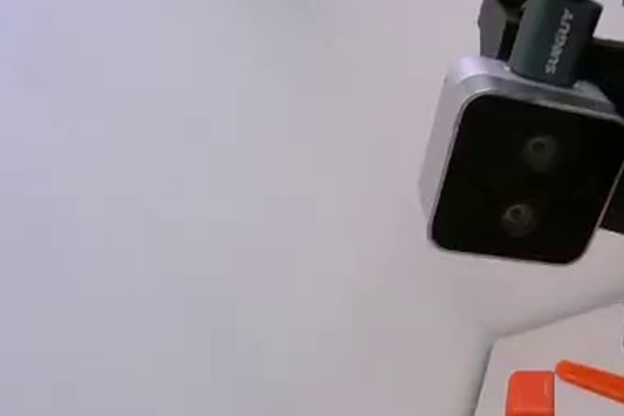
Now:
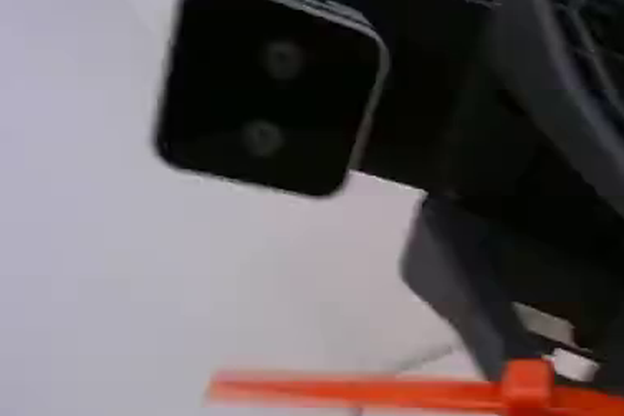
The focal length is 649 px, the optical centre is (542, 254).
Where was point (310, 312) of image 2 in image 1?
[444, 264]
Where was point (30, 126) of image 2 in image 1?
[222, 82]
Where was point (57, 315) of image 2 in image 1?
[241, 249]
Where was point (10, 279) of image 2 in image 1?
[208, 215]
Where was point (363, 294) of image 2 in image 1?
hidden
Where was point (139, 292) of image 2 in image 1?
[304, 234]
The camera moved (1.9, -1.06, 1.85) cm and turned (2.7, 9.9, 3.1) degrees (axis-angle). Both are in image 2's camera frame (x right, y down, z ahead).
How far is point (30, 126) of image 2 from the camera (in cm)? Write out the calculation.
Match in image 1: (222, 82)
Lens distortion: too large to triangulate
Depth by eye ≈ 59.7 cm
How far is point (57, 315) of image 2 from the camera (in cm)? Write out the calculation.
Match in image 1: (241, 249)
Lens distortion: too large to triangulate
Depth by eye ≈ 53.4 cm
